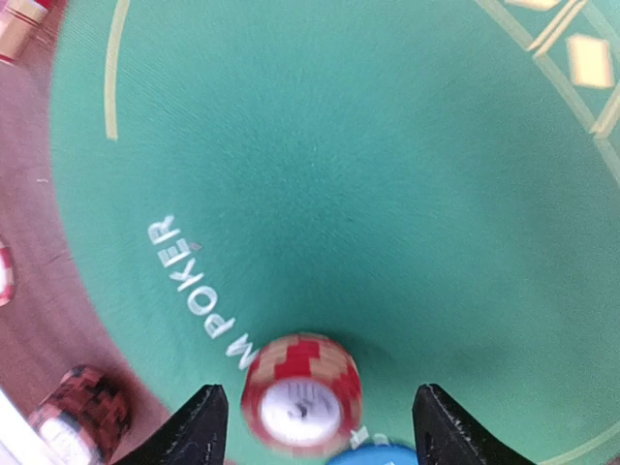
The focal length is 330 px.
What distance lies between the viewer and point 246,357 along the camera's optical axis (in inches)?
4.52

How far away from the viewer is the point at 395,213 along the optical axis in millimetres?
108

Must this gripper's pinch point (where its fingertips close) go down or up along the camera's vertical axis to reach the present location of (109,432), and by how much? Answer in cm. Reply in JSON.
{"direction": "down", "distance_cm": 3.1}

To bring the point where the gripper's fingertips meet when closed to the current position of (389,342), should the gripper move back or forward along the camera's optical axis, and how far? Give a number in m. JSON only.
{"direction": "forward", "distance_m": 0.021}

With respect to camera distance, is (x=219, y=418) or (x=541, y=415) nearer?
(x=219, y=418)

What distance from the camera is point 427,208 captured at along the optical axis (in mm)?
108

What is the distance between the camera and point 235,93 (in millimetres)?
105

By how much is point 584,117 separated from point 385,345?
128 millimetres

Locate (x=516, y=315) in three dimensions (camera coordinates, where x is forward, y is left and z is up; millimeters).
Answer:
(111, -81, -34)

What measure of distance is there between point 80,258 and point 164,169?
2.17 inches

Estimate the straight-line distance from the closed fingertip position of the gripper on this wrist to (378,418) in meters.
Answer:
0.041

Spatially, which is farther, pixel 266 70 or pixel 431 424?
pixel 266 70

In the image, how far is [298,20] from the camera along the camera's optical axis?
0.333 ft

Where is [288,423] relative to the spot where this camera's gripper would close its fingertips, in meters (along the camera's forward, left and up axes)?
(0.003, 0.010, -0.009)

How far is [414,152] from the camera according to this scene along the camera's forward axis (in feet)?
0.347

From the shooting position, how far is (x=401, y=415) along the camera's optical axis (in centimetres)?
11.6

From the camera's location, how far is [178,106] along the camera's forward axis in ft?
0.347

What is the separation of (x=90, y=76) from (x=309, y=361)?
0.140m

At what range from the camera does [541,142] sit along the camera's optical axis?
10.4cm

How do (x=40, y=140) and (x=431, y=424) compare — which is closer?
(x=431, y=424)

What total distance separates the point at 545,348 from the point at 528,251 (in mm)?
47

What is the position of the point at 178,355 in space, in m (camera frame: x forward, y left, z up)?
(0.115, 0.053, -0.049)

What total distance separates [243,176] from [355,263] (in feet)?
0.156

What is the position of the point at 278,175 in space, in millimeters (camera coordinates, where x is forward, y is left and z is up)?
(108, 12, 18)

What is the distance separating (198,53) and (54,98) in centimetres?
7.3
